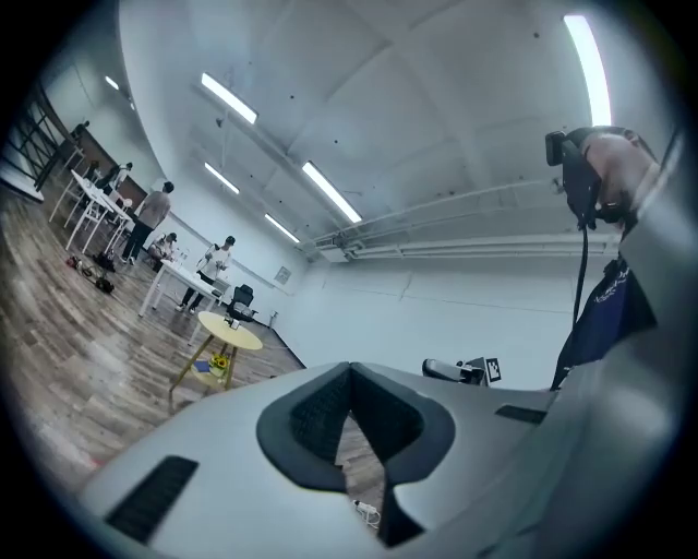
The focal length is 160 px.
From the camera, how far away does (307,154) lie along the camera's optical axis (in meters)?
2.959

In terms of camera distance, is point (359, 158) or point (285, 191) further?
point (285, 191)

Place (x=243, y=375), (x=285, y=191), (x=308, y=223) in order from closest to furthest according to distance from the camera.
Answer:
1. (x=243, y=375)
2. (x=285, y=191)
3. (x=308, y=223)

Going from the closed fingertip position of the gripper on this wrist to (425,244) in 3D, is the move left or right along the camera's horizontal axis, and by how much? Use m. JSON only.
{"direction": "right", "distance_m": 1.234}

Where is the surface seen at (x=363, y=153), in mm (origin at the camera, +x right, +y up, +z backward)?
(210, 2218, -2581)

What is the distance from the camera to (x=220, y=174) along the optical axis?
11.045ft

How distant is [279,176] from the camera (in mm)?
3654

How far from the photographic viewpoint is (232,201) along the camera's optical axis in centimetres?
487.5

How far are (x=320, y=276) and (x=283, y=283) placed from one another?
1.720 m

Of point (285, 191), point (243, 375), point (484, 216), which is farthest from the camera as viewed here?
point (285, 191)

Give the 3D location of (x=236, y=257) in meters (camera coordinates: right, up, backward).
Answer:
(-4.100, 0.654, -5.104)

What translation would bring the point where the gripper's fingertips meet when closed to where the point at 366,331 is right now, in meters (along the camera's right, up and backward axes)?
(0.291, -1.067, -3.082)

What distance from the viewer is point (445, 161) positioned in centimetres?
212.6

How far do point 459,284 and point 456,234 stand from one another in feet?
3.522

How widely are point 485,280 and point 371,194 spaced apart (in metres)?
2.764

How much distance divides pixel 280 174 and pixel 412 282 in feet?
13.268

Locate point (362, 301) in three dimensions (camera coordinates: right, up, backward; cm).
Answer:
(24.0, -60.0, -370.8)

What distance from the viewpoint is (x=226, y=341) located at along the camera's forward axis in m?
0.967

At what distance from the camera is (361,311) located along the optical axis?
3.576m

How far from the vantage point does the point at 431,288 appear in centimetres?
278.0

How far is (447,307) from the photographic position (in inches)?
95.30

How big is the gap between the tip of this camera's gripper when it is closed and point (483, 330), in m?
2.654

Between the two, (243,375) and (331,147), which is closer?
(243,375)

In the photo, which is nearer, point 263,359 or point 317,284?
point 263,359

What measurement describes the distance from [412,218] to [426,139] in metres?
1.683

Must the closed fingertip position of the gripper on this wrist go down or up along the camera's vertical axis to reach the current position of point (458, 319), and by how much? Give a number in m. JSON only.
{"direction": "down", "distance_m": 0.613}

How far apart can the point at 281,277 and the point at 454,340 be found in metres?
5.999
